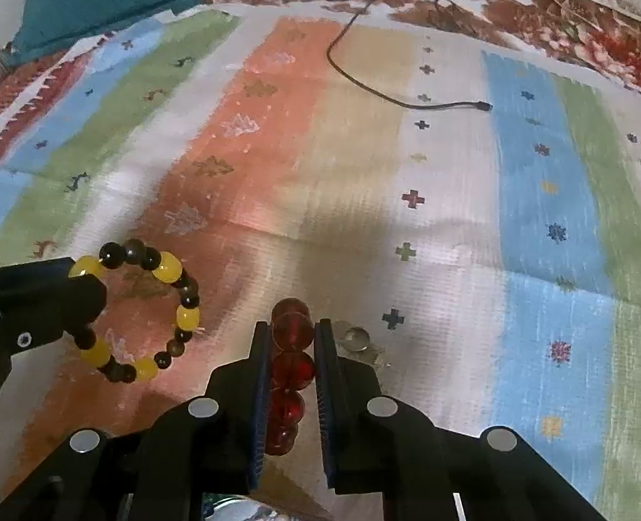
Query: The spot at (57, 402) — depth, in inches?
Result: 8.9 inches
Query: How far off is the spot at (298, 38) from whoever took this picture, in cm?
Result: 48.7 centimeters
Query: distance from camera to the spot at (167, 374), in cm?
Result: 25.2 centimeters
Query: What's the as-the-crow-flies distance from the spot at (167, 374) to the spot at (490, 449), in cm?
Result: 23.9 centimeters
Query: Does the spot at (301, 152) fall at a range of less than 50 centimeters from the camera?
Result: yep
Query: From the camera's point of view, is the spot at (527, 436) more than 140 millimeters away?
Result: yep
